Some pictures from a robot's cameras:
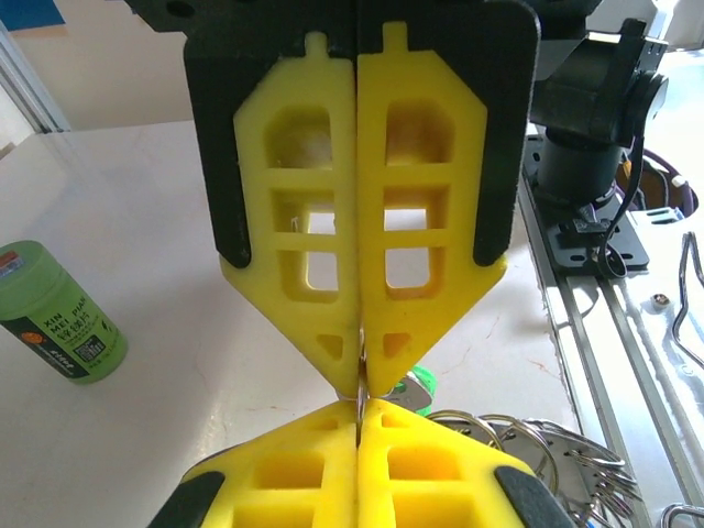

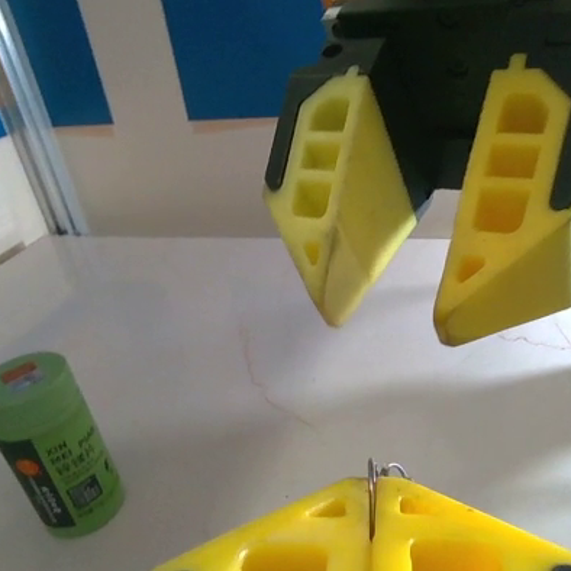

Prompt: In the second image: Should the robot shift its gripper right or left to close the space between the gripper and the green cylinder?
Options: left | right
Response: left

